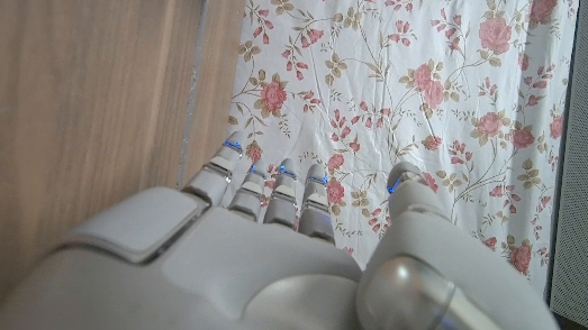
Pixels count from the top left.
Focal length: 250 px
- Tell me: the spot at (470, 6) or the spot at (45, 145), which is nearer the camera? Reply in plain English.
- I'd say the spot at (45, 145).
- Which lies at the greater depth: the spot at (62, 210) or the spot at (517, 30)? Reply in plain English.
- I think the spot at (517, 30).
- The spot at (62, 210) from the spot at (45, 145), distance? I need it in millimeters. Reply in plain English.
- Roughly 30 millimetres.
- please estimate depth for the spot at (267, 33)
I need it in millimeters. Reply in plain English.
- Its depth is about 562 millimetres.
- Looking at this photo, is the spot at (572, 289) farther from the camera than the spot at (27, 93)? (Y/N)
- Y
